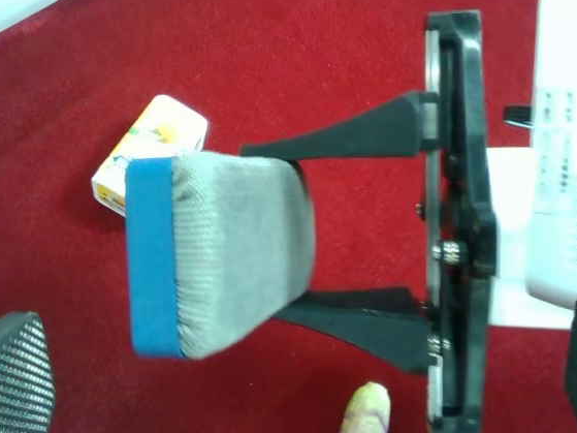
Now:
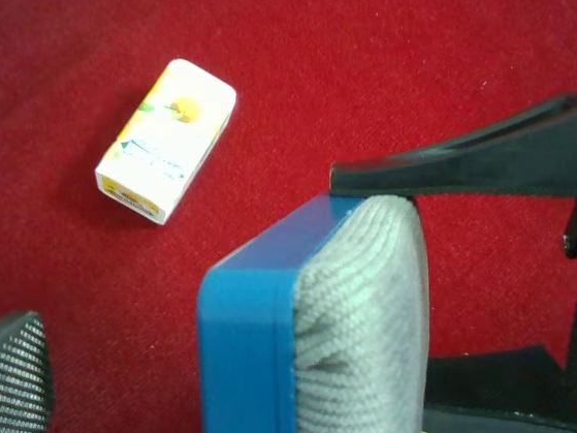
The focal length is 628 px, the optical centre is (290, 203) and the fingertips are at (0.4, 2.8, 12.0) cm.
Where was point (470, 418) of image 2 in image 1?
[335, 315]
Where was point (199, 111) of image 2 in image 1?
[176, 134]
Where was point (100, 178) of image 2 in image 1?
[95, 186]
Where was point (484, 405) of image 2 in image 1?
[346, 307]
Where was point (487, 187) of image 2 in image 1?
[334, 153]
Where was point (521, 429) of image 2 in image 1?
[367, 319]
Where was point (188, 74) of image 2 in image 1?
[169, 106]
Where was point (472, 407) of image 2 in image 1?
[336, 307]
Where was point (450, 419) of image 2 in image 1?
[322, 316]
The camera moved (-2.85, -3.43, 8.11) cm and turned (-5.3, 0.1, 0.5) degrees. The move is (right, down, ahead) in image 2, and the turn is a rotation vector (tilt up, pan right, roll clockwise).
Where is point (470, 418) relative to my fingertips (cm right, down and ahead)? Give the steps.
In image 1: (335, 315)
Lens distortion: small
Without the rotation = (335, 315) rotated by (5.3, -0.1, -0.5) degrees = (334, 255)
Shift in y = 255 − 418 = -163 px
Pixels from centre = 255 − 203 = 52 px
Depth = (focal length × move down − pixels from centre × move ahead) / shift = (628 × (-3.43) − 52 × 8.11) / (-163) = (-2154.04 − 421.72) / (-163) = -2575.76 / (-163) = 15.8 cm
Right of the camera = (x − centre x) × depth / focal length = (470 − 290) × 15.8 / 628 = 4.5 cm
Down from the camera = (y − centre y) × depth / focal length = (418 − 203) × 15.8 / 628 = 5.4 cm
Offset = (right, down, depth) − fingertips = (4.5, 5.4, 15.8) − (0.4, 2.8, 12.0) = (4.1, 2.6, 3.8) cm
Between the fingers? no
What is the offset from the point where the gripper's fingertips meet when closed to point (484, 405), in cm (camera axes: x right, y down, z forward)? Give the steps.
In image 1: (346, 307)
Lens distortion: small
Without the rotation = (346, 307) rotated by (5.3, -0.1, -0.5) degrees = (345, 248)
Shift in y = 248 − 405 = -157 px
Pixels from centre = 248 − 203 = 45 px
Depth = (focal length × move down − pixels from centre × move ahead) / shift = (628 × (-3.43) − 45 × 8.11) / (-157) = (-2154.04 − 364.95) / (-157) = -2518.99 / (-157) = 16.0 cm
Right of the camera = (x − centre x) × depth / focal length = (484 − 290) × 16.0 / 628 = 4.9 cm
Down from the camera = (y − centre y) × depth / focal length = (405 − 203) × 16.0 / 628 = 5.1 cm
Offset = (right, down, depth) − fingertips = (4.9, 5.1, 16.0) − (0.4, 2.8, 12.0) = (4.5, 2.3, 4.0) cm
Between the fingers? no
